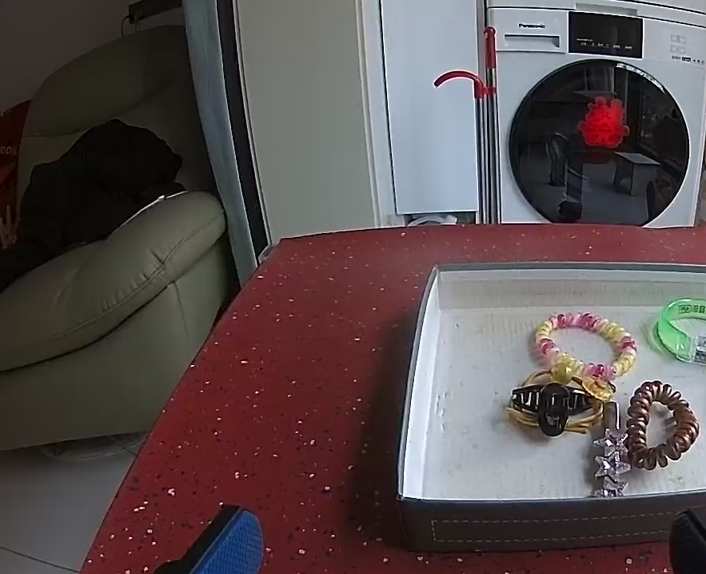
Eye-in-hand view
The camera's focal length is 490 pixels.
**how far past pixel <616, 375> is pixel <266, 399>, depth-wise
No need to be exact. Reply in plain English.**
My estimate is 0.06 m.

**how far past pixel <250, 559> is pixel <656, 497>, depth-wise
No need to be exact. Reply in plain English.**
My estimate is 0.05 m.

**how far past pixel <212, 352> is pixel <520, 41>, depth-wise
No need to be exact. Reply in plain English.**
My estimate is 0.69 m.

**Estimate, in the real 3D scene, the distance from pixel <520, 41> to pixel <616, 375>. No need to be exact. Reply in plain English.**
Straight line: 1.06 m.

